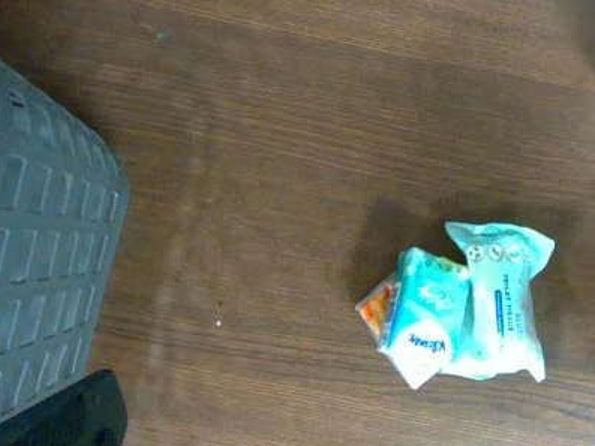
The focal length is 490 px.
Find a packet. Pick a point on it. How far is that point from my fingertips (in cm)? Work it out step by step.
Where the fingertips would meet: pixel (362, 394), depth ≈ 9.5 cm
Packet: pixel (508, 250), depth ≈ 35.1 cm
Ahead = object depth − fingertip depth = 35.1 − 9.5 = 25.6 cm
Right of the fingertips ≈ 10.3 cm
Down from the fingertips ≈ -1.3 cm
Distance = √(ahead² + right² + down²) = √(25.6² + 10.3² + (-1.3)²) = 27.6 cm
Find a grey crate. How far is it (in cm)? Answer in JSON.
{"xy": [9, 183], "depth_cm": 22.9}
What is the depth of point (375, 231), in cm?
39.2
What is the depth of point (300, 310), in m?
0.386
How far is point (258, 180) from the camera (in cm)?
39.4
